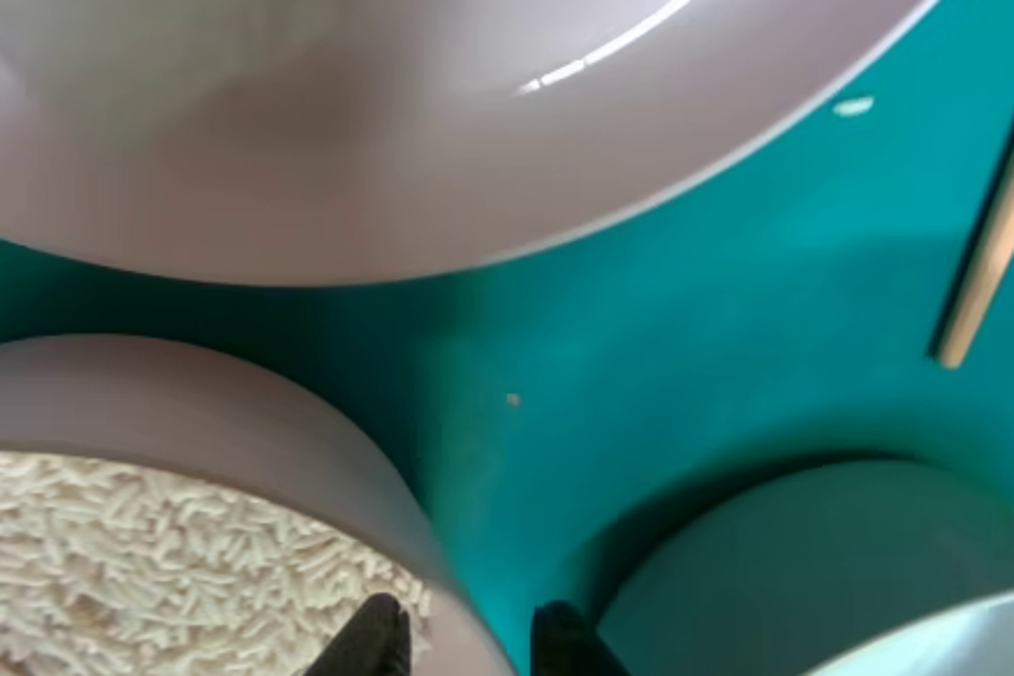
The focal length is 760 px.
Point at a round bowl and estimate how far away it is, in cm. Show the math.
Location: (533, 86)
Edges: (355, 1), (355, 281)
Apparent span = 281 - 1 = 280 px
True span ≈ 3.4 cm
Depth = focal length * true span / apparent span = 760 * 3.4 / 280 = 9.2 cm
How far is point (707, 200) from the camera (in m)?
0.116
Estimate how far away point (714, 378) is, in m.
0.131
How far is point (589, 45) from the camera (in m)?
0.094
